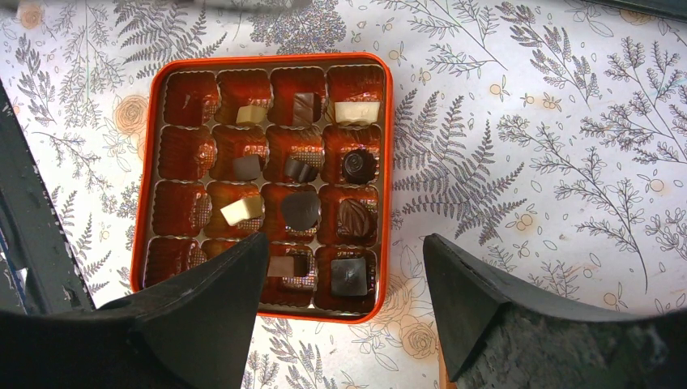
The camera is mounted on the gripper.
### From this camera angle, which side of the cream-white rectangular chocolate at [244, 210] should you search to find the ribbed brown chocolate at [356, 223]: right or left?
Right

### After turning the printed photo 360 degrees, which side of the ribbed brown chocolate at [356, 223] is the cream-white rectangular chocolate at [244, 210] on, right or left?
Left

